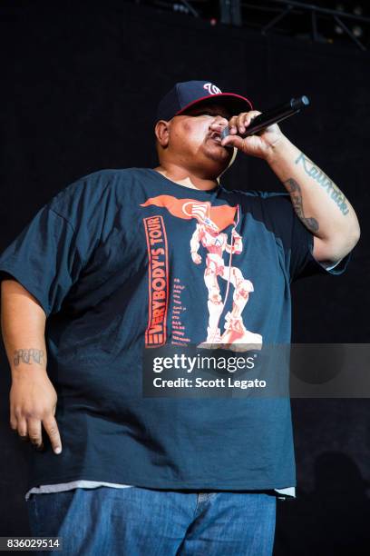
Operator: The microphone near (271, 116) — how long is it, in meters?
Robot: Approximately 0.239 meters.
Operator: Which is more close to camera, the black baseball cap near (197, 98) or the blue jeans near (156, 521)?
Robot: The closer one is the blue jeans.
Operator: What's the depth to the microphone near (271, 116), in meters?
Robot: Approximately 2.718 meters.
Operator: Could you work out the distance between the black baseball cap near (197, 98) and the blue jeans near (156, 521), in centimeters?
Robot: Close to 118.1 centimeters.
